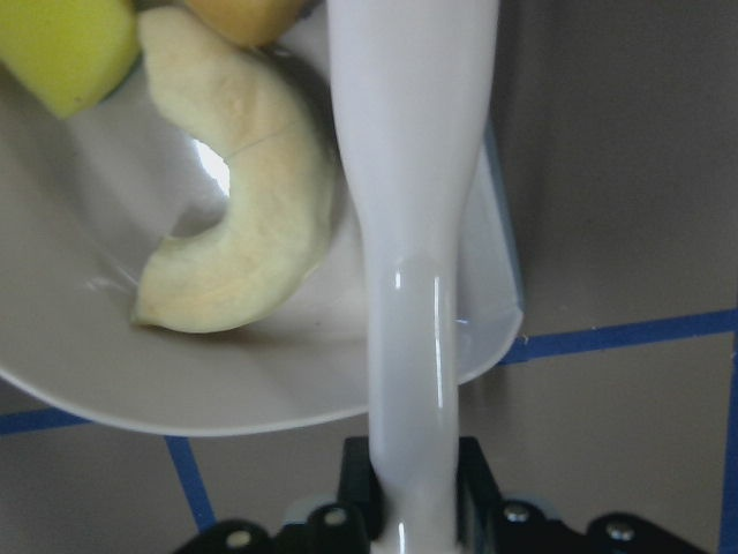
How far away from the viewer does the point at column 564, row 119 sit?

About 18.4cm

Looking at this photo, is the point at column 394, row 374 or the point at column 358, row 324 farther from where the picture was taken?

The point at column 358, row 324

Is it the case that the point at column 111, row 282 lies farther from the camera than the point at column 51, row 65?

Yes

